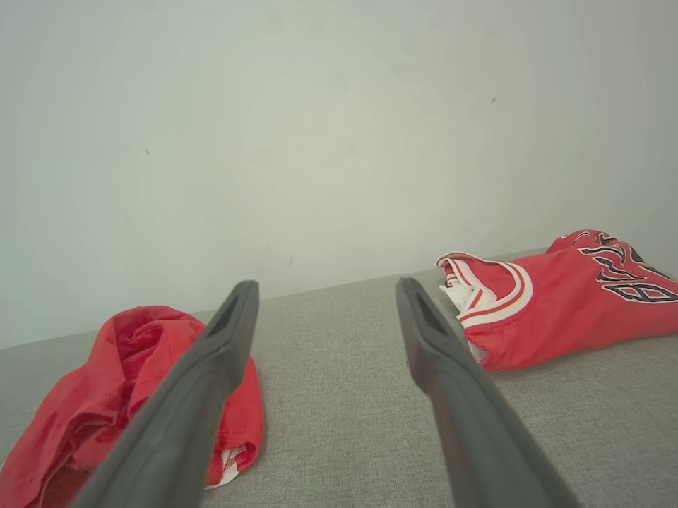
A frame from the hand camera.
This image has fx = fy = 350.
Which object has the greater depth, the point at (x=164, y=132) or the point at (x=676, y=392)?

the point at (x=164, y=132)

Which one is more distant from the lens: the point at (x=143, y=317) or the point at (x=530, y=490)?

the point at (x=143, y=317)

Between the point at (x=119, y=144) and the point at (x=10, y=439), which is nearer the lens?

the point at (x=10, y=439)

